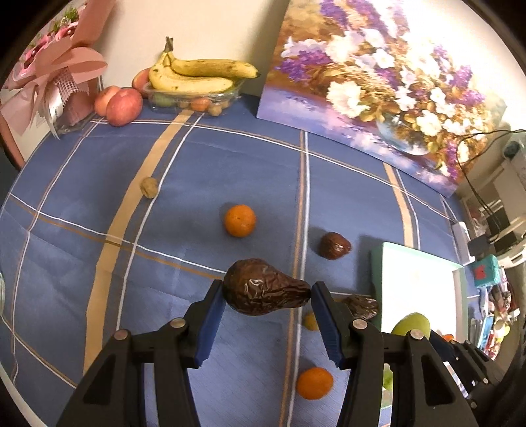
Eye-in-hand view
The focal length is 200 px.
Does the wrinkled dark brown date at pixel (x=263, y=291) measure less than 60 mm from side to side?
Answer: Yes
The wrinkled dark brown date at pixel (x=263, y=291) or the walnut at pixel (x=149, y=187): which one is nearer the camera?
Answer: The wrinkled dark brown date
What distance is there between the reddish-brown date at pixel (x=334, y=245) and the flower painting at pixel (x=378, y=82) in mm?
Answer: 313 mm
